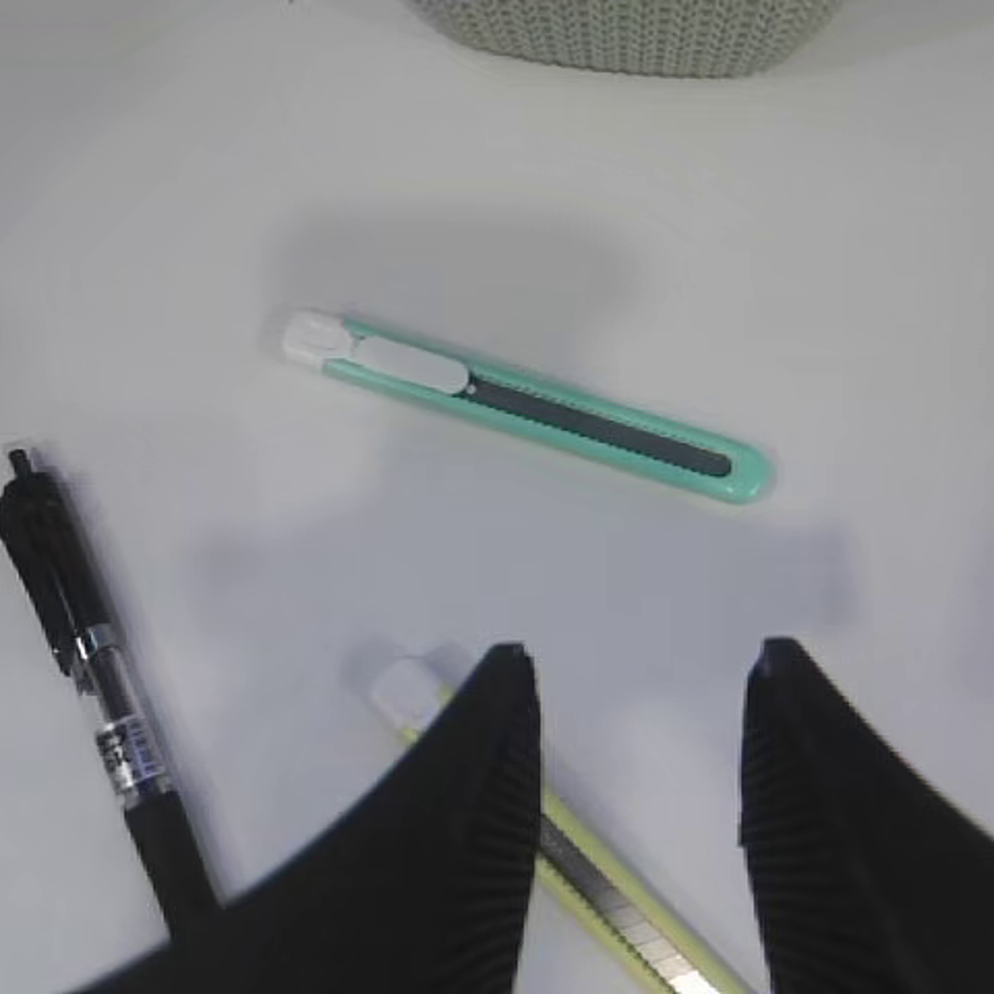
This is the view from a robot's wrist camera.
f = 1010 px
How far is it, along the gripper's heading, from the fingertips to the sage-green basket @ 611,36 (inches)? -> 7.7 inches
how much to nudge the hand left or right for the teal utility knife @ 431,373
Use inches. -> left by 1.9 inches
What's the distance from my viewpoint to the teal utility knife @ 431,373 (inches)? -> 10.2 inches
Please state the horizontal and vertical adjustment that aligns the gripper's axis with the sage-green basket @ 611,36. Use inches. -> left by 0.1 inches, then up by 2.5 inches
